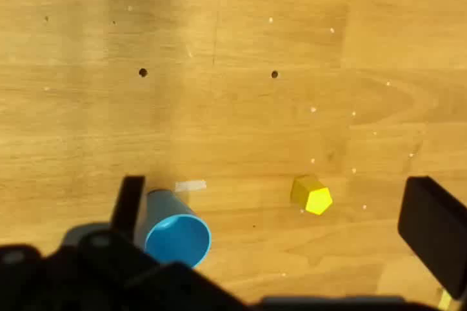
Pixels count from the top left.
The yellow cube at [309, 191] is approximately 0.059 m in width.
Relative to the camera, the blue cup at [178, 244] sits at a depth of 0.590 m.
